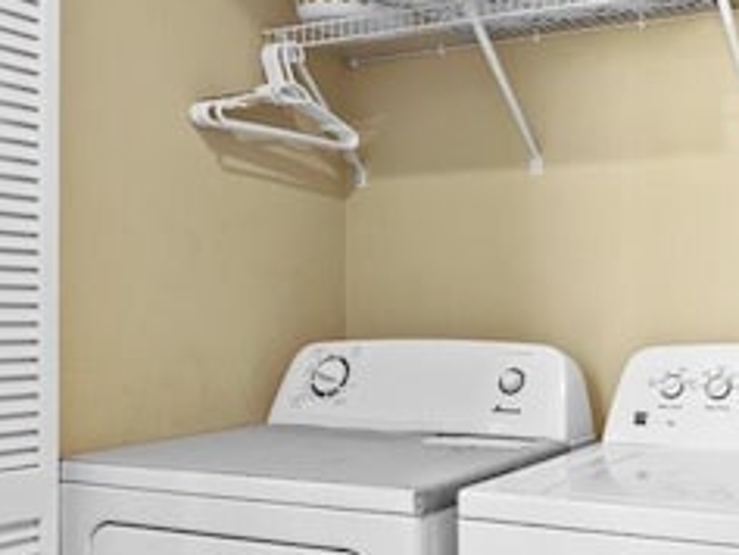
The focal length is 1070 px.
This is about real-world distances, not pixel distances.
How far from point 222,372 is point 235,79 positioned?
2.12ft

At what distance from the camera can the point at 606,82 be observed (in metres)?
2.34

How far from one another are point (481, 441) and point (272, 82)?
90 cm

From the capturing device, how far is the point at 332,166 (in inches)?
108

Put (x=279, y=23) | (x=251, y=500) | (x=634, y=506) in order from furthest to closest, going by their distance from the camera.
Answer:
(x=279, y=23)
(x=251, y=500)
(x=634, y=506)

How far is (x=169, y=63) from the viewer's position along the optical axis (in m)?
2.34

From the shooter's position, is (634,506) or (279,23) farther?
(279,23)

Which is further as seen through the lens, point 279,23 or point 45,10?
point 279,23

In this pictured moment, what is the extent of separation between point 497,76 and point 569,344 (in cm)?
60

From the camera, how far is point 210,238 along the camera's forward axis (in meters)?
2.41

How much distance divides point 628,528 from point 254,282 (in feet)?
4.26

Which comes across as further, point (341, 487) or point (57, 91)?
point (57, 91)

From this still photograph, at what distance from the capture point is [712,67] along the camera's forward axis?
2.19 m

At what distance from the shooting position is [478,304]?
98.9 inches

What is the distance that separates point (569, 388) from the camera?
212 centimetres

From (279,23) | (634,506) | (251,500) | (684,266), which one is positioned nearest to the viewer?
(634,506)

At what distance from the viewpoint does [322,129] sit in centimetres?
265

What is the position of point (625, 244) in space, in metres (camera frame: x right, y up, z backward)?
(0.56, 0.07, -2.30)

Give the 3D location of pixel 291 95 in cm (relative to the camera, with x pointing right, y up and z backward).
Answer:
(-15, 38, -233)

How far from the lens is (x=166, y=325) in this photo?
230cm

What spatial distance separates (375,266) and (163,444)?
30.2 inches

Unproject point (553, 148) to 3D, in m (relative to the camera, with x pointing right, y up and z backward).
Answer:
(0.42, 0.29, -2.41)

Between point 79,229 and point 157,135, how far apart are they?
278 millimetres
